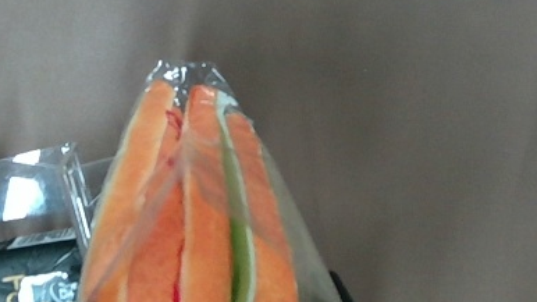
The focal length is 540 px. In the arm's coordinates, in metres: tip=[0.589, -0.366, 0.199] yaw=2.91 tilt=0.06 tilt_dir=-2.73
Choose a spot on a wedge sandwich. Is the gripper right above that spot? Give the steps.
Wedge sandwich: pixel (192, 247)
Going straight down, the gripper lands at: (157, 278)
Offset right in the image: about 0.010 m
Offset up in the image: about 0.019 m
Image right, in the arm's axes = (cos(yaw), sin(yaw)) = (cos(2.91), sin(2.91)) = (-0.973, 0.230)
Image up, in the arm's axes = (-sin(yaw), cos(yaw)) = (-0.230, -0.973)
Move = offset right * image right + offset up * image up = 0.010 * (-0.973, 0.230) + 0.019 * (-0.230, -0.973) = (-0.014, -0.016) m
Goal = tip + move = (0.589, -0.366) + (-0.014, -0.016) = (0.575, -0.382) m
Distance to move = sqrt((-0.014)^2 + (-0.016)^2) = 0.021 m
Lined up (within 0.02 m)? 0.021 >= 0.02, so no
